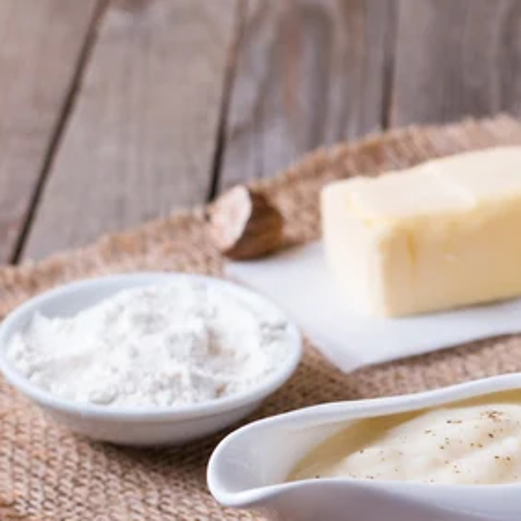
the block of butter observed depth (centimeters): 86.8
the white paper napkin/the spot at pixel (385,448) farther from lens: white paper napkin
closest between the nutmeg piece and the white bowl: white bowl
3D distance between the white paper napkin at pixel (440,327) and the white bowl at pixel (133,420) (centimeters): 15.3
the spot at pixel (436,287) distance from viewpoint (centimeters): 87.4
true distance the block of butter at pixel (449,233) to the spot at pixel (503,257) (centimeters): 2.6
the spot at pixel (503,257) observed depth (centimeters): 88.2
